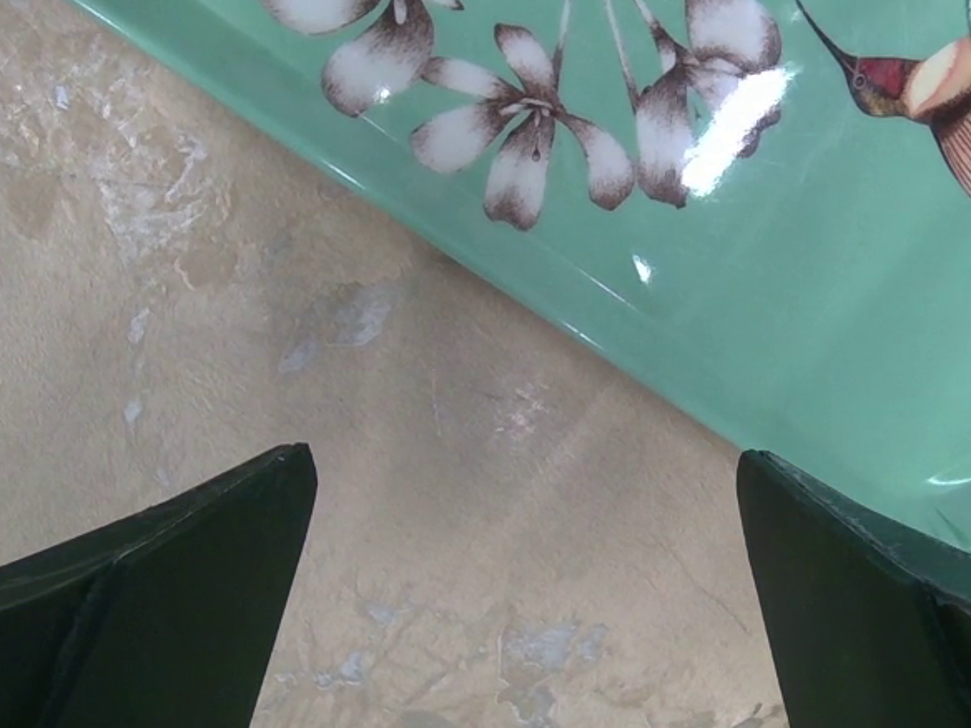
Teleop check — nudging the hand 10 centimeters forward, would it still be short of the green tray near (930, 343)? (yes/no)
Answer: no
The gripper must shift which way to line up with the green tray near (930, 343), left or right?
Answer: Compared with the jaws, the green tray near (930, 343) is off to the right.
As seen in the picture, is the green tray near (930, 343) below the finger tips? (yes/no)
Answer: No.
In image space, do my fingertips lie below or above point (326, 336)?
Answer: The fingertips appear below point (326, 336) in the photo.
